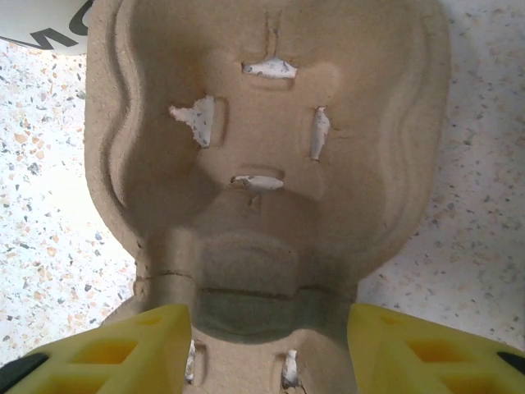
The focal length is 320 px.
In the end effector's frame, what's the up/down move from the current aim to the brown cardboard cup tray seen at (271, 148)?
32 mm up
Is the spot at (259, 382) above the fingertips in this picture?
no
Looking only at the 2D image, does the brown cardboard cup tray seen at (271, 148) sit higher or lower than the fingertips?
higher
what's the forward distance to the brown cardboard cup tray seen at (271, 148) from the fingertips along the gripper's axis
62 mm
